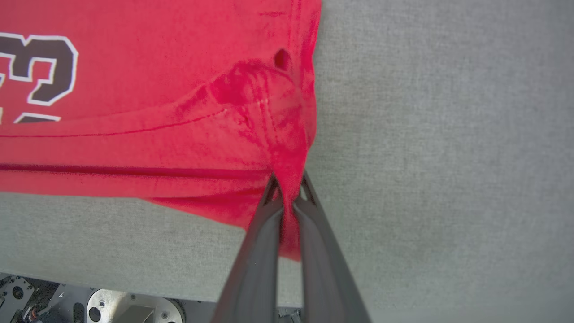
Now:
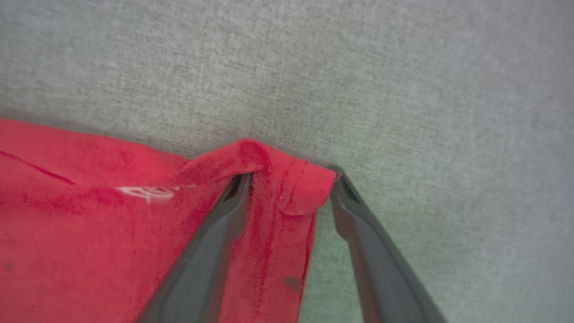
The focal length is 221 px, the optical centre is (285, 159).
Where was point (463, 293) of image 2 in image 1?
out of view
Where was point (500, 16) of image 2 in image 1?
out of view
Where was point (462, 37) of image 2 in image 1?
out of view
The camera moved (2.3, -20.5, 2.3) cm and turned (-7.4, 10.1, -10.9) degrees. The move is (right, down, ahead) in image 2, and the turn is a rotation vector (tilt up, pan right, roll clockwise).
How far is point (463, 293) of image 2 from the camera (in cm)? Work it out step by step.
In image 1: out of view, so can't triangulate
Depth by eye ≈ 11.6 cm
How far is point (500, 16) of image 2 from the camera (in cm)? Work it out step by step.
In image 1: out of view, so can't triangulate
Depth by eye ≈ 10.0 cm
